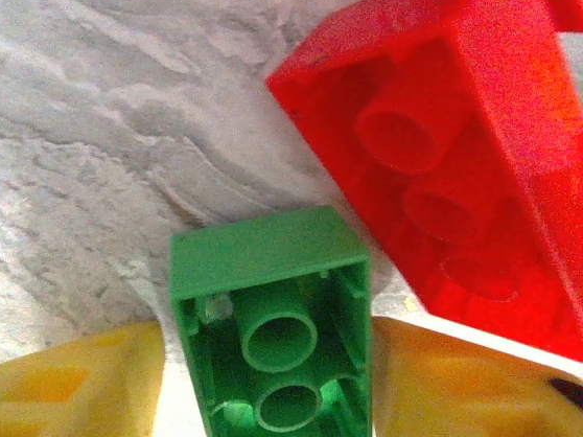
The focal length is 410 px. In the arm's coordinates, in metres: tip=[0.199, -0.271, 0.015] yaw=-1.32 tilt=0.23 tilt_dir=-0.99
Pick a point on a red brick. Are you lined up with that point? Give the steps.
Red brick: at (447, 144)
Where the gripper would land: (259, 341)
Gap right in the image: about 0.020 m
Gap up in the image: about 0.052 m
Image right, in the arm's axes = (cos(yaw), sin(yaw)) = (cos(-1.32), sin(-1.32)) = (0.248, -0.969)
Image up, in the arm's axes = (-sin(yaw), cos(yaw)) = (0.969, 0.248)
Move = gap right * image right + gap up * image up = 0.020 * (0.248, -0.969) + 0.052 * (0.969, 0.248) = (0.055, -0.006) m
Target = tip + move = (0.199, -0.271) + (0.055, -0.006) = (0.254, -0.277) m
Distance to move = sqrt(0.055^2 + (-0.006)^2) = 0.055 m
Lined up (within 0.02 m)? 0.055 >= 0.02, so no
